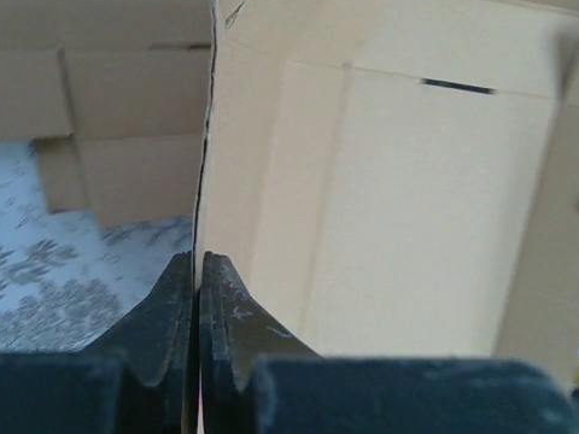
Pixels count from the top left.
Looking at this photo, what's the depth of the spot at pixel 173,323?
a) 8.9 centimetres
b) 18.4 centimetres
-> a) 8.9 centimetres
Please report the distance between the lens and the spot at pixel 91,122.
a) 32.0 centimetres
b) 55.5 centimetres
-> a) 32.0 centimetres
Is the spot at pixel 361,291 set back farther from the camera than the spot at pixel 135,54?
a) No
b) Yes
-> b) Yes
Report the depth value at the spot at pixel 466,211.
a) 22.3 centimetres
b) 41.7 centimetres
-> b) 41.7 centimetres
